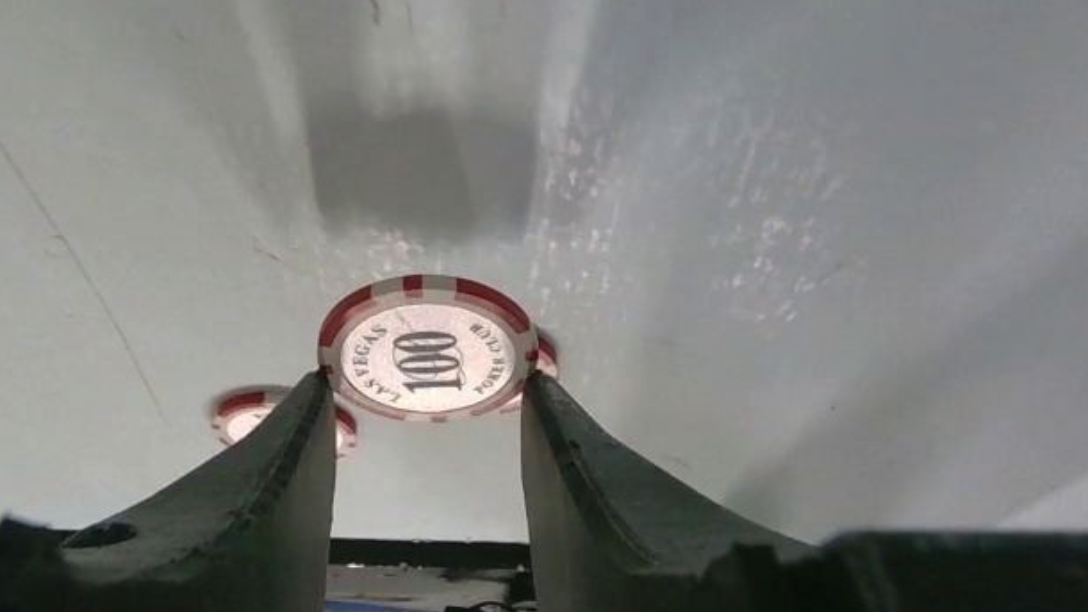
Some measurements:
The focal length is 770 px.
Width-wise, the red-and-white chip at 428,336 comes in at 38 millimetres.
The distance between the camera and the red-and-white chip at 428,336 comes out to 133 millimetres.
